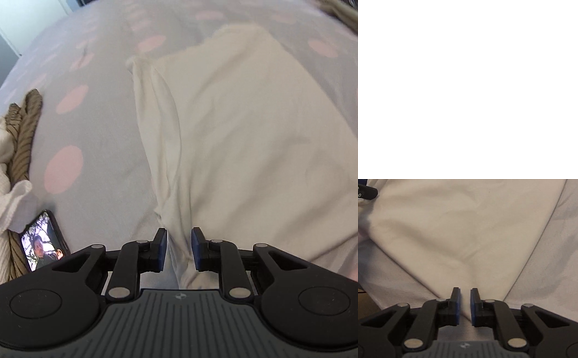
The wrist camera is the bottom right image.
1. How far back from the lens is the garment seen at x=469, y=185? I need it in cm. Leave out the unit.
18.7
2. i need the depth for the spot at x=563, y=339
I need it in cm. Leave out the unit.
5.7
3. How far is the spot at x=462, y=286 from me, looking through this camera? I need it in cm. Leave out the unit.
15.9
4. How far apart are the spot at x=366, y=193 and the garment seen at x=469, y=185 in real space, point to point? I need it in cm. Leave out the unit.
13.3
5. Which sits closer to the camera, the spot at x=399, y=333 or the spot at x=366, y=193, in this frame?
spot at x=399, y=333
